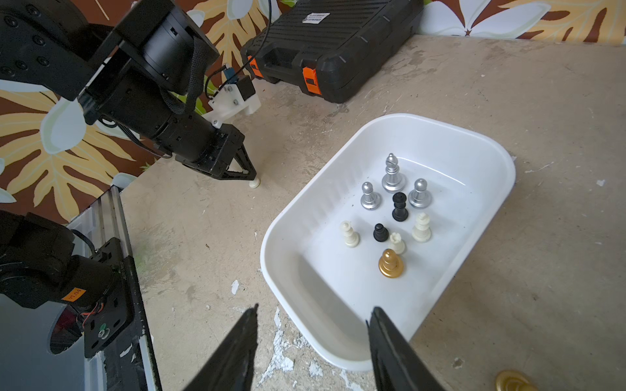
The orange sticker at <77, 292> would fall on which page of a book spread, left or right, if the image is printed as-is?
left
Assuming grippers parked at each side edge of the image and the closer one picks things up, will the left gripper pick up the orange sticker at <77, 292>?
yes
